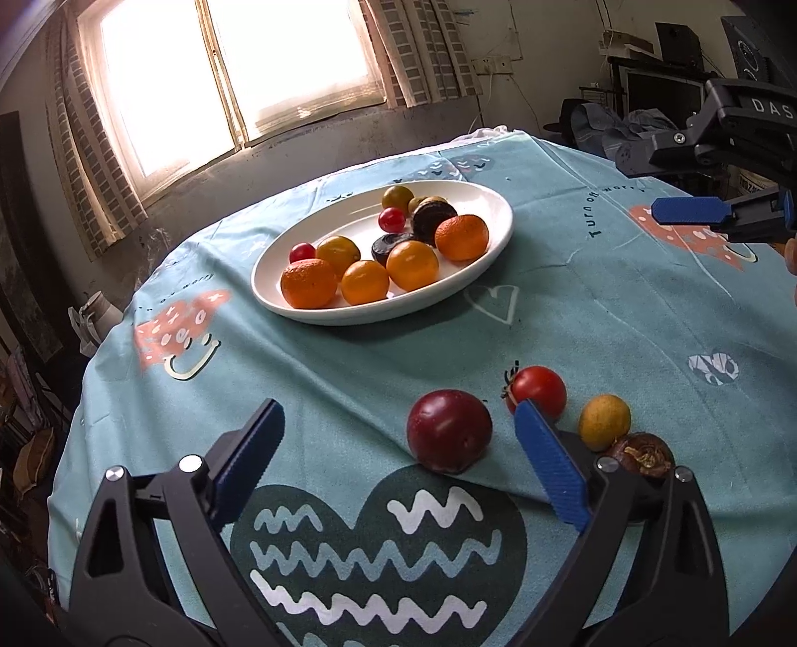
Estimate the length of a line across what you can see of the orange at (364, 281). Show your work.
Real span ≈ 3.5 cm
Endpoints: (341, 286), (389, 277)
Span in pixels = √((389 - 341)² + (286 - 277)²) = 49 px
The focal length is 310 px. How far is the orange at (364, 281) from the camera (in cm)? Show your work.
Depth = focal length · real span / span in pixels = 310 · 3.5 / 49 = 22.1 cm
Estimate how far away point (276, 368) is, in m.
0.208
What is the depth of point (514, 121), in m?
1.041
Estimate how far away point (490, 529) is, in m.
0.106
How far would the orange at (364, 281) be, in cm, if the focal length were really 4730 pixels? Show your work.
Depth = focal length · real span / span in pixels = 4730 · 3.5 / 49 = 337.9 cm
